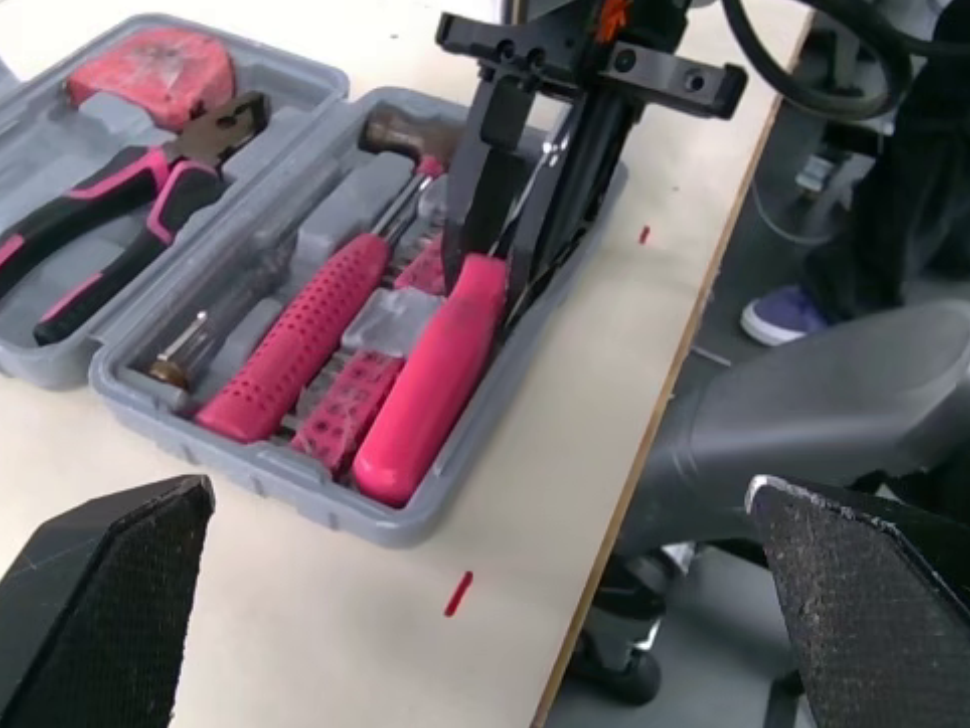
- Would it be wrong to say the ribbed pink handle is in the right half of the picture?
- yes
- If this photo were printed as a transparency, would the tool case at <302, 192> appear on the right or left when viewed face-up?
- left
